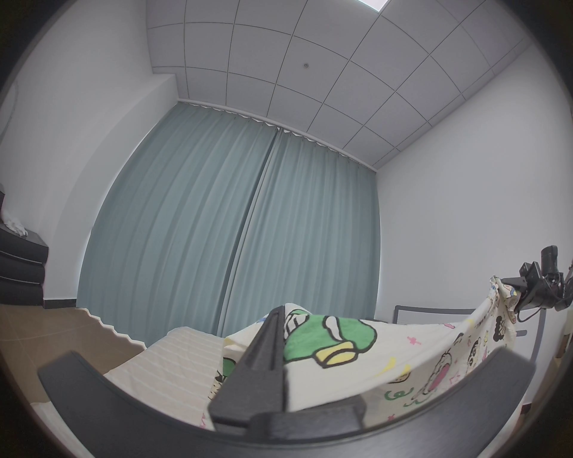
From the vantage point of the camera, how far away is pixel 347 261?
167.6 cm

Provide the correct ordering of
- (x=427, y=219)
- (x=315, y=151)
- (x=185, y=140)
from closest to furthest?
(x=427, y=219)
(x=185, y=140)
(x=315, y=151)

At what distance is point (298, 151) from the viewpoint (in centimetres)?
192.4

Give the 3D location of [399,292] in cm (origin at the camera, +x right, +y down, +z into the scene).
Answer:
(124.2, 70.0, 138.8)

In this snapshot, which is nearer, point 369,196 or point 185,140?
point 185,140

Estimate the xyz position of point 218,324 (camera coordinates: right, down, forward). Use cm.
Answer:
(-56.9, 80.9, 111.6)

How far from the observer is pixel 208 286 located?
47.50 inches

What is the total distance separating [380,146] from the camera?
186.3cm

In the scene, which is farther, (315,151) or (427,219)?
(315,151)

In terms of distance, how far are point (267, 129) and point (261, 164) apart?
2.100 ft

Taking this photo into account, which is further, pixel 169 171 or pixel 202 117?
pixel 202 117

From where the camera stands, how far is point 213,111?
67.72 inches

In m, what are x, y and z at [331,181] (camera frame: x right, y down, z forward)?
(0.595, -0.615, 1.933)

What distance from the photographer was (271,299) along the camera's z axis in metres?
1.335

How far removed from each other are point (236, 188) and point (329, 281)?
135.9 centimetres

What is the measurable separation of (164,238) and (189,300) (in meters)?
0.600

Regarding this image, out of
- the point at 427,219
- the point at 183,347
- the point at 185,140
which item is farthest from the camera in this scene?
the point at 185,140

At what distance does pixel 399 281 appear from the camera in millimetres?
1430

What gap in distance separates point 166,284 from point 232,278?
1.995 ft

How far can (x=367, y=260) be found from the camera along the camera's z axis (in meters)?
1.772

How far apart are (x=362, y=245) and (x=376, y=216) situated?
570mm

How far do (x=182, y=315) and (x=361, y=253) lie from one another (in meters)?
1.996

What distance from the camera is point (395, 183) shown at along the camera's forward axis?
6.100ft
